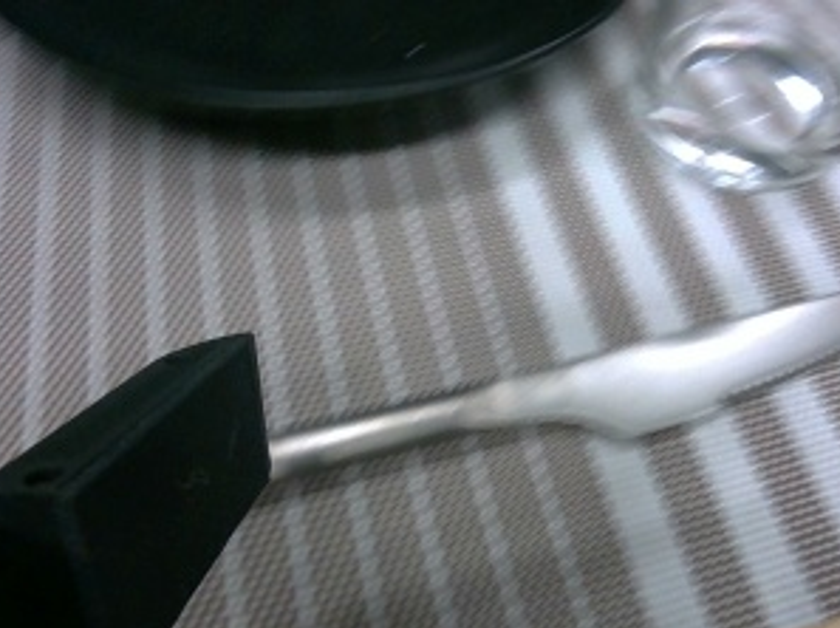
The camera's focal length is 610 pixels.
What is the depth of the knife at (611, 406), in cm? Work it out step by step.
Physical size ~ 1.8 cm
Edge pixels: (599, 357), (619, 436)
Size in the image = sqrt((619 - 599)**2 + (436 - 357)**2) = 81 px
Distance = focal length * physical size / size in the image = 610 * 1.8 / 81 = 13.6 cm
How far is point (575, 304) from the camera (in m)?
0.150
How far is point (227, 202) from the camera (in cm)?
15.9
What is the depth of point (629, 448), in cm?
13.4
